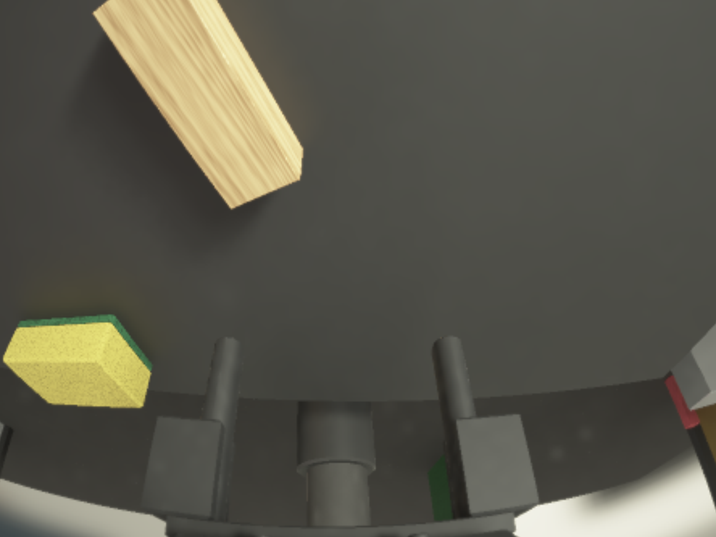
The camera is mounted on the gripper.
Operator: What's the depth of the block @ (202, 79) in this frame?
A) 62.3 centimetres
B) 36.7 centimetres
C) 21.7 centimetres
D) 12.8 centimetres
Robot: D) 12.8 centimetres
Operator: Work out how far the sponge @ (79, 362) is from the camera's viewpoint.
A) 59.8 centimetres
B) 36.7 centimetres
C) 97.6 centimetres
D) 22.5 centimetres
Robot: D) 22.5 centimetres
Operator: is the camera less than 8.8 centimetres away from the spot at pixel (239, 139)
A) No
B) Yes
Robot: A) No
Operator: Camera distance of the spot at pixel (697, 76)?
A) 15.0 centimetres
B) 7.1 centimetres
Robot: A) 15.0 centimetres
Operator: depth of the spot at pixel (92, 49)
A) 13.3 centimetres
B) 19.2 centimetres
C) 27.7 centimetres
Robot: A) 13.3 centimetres
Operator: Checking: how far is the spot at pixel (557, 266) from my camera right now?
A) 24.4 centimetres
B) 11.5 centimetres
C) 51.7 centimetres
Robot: A) 24.4 centimetres
